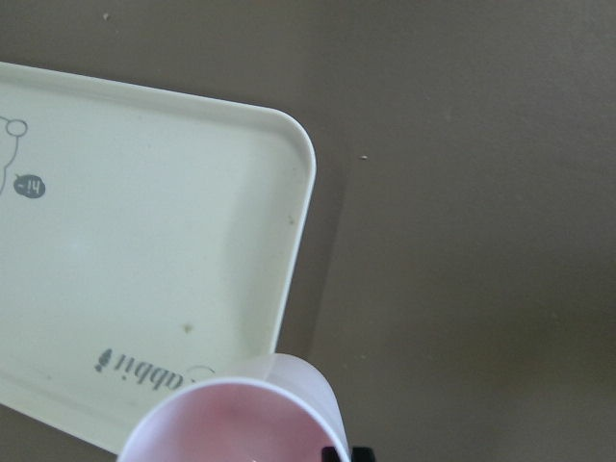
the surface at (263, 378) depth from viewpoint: 196 mm
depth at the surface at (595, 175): 224 mm
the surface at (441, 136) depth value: 244 mm
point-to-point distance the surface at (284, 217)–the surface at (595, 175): 165 mm
